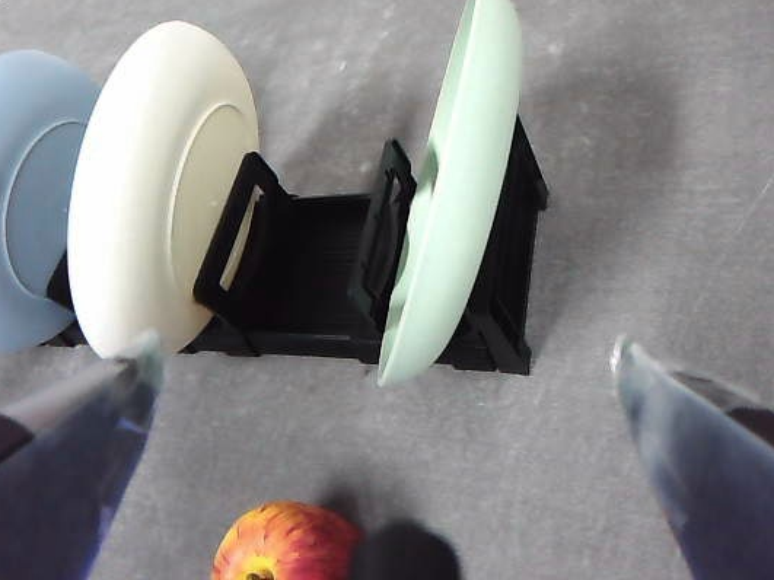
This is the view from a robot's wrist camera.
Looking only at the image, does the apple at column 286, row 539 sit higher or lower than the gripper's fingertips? lower
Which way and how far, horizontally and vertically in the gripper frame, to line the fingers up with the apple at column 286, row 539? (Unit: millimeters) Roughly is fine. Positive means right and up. (-46, -158)
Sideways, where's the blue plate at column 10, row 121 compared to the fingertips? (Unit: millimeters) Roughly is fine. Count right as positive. -223
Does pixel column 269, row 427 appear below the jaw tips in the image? yes
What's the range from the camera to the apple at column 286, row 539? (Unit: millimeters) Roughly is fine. 288
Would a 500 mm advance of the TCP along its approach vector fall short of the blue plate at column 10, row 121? no
